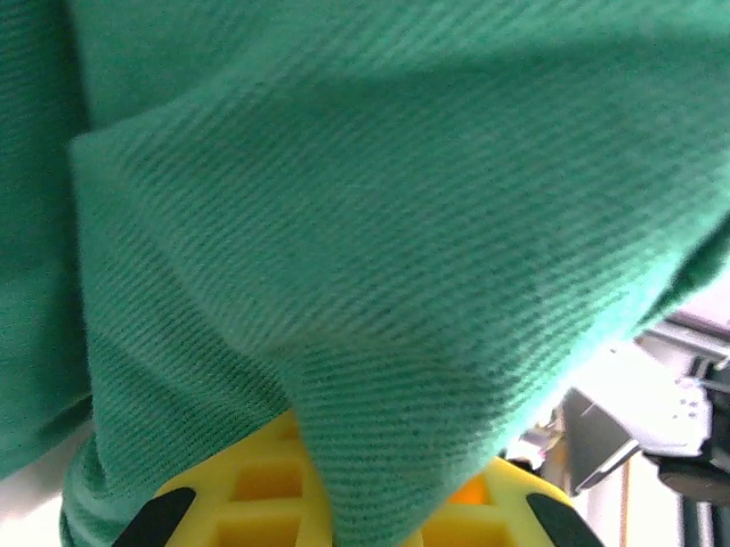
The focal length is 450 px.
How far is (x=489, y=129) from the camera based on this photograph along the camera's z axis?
0.051 m

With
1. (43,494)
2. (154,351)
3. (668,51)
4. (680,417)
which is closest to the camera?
(668,51)

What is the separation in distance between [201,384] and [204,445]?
0.016 m

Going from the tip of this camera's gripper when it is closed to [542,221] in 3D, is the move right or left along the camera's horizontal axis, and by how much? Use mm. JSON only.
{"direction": "right", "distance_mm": 20}

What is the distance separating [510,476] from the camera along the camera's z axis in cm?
6.6

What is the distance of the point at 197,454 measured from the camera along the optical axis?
0.095m

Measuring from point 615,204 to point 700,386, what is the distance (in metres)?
0.472

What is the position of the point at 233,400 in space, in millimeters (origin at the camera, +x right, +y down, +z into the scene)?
(-24, 24, 88)

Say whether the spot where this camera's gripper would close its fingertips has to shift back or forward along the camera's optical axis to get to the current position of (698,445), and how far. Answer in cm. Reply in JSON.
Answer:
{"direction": "forward", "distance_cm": 29.1}

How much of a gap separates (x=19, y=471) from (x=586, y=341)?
0.164 m

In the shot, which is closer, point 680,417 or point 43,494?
point 43,494

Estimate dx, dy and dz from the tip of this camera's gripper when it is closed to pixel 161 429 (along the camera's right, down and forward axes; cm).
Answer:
(-4.2, -0.2, 0.1)

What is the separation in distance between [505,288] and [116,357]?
8.1 centimetres

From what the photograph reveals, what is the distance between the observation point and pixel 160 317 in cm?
8.5

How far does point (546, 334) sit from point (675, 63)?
3.2cm

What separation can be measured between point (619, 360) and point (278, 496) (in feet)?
1.249

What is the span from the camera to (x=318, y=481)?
63mm

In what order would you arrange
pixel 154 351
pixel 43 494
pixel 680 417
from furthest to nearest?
pixel 680 417
pixel 43 494
pixel 154 351

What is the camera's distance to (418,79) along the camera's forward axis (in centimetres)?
5.4

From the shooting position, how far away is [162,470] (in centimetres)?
9.8

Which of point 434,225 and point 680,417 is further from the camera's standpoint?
point 680,417

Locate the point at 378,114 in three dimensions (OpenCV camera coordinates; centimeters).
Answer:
(0.3, -2.0, 5.6)

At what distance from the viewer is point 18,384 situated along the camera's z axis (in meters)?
0.116

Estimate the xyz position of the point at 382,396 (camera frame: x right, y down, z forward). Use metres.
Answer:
(0.003, 0.015, 0.058)

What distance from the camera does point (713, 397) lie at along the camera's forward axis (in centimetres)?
41.0

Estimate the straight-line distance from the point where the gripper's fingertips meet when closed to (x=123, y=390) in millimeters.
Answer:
52

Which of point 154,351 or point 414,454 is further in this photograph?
point 154,351
